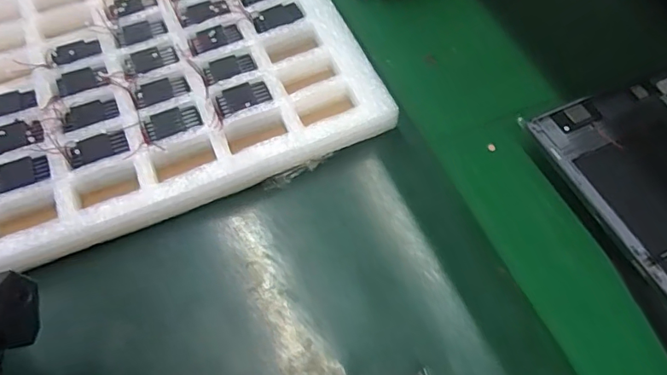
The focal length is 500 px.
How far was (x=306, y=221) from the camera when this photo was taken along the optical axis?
0.350 m

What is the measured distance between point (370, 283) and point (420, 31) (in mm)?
239

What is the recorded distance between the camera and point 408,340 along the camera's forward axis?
12.03 inches

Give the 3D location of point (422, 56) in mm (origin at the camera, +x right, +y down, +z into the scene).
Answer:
(77, -113, 430)

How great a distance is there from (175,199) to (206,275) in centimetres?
5.6

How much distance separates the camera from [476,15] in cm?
44.5

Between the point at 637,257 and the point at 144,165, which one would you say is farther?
the point at 144,165

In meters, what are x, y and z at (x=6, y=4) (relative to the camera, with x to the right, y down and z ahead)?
(-0.273, -0.153, 0.423)

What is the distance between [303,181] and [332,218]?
37 mm

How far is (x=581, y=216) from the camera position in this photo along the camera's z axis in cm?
33.1

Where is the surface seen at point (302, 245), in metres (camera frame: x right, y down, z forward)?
(-0.021, 0.040, 0.343)

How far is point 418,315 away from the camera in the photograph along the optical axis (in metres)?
0.312

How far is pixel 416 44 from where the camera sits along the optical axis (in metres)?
0.435

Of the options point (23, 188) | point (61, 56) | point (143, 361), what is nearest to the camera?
point (143, 361)

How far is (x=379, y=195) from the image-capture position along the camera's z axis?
356 millimetres

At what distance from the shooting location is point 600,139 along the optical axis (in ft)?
1.187

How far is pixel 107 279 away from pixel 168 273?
0.040m

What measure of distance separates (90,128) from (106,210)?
7.2 cm

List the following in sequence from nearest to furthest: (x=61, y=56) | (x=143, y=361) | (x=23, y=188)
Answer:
(x=143, y=361) < (x=23, y=188) < (x=61, y=56)

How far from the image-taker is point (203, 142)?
1.173ft

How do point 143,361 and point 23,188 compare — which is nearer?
point 143,361

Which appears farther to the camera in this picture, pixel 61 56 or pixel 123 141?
pixel 61 56

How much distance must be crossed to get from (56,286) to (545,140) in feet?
1.154
